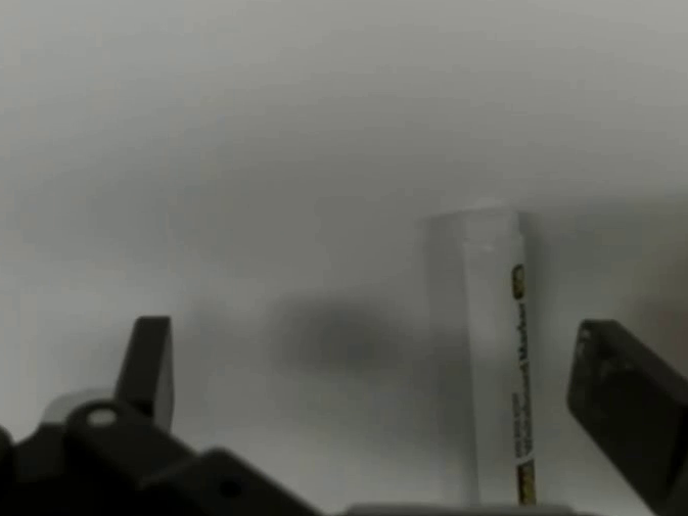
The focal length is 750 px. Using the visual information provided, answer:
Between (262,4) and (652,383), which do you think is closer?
(652,383)

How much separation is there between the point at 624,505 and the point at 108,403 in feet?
0.579

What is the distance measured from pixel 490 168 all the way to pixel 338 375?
7.0 cm

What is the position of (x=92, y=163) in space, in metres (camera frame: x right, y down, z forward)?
(-0.066, -0.025, 0.189)

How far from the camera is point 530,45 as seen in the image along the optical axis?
192mm

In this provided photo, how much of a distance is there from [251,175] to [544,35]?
79 millimetres

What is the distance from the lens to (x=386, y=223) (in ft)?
0.663

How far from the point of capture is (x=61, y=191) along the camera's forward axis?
0.191m

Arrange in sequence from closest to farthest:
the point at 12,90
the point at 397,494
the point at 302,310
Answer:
the point at 12,90, the point at 302,310, the point at 397,494

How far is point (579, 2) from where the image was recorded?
190 mm

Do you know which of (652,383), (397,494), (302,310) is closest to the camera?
(652,383)

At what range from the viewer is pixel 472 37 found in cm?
19.0

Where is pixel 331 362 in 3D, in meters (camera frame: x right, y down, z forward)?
(-0.004, 0.029, 0.213)

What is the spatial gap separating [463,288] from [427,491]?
6.5cm

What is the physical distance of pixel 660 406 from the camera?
13.7 centimetres

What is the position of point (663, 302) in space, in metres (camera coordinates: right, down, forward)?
(0.085, 0.012, 0.216)

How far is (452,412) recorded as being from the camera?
0.221 m

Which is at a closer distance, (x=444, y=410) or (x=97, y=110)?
(x=97, y=110)

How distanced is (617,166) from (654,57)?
27mm

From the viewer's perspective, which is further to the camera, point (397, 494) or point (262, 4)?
point (397, 494)

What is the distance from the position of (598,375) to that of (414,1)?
96mm

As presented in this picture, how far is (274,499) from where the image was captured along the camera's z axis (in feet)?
0.295

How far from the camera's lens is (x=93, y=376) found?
0.681 feet
